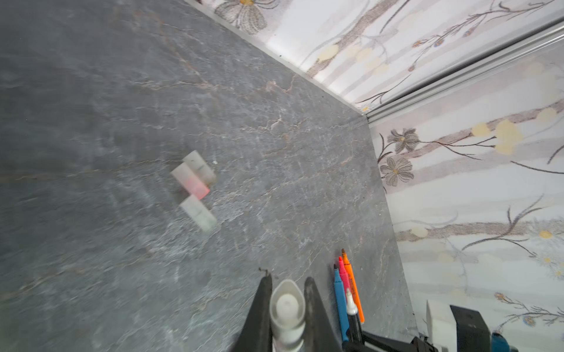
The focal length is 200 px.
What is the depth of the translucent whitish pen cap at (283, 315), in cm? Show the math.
True size ≈ 1.2 cm
Edges: (270, 315), (304, 315)
Size in pixels = 304 - 270 = 34 px
Distance from the camera = focal length · true size / size in pixels = 200 · 1.2 / 34 = 7.1 cm
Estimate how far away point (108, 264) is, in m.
0.141
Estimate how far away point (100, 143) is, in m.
0.154
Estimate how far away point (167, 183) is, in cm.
18.2
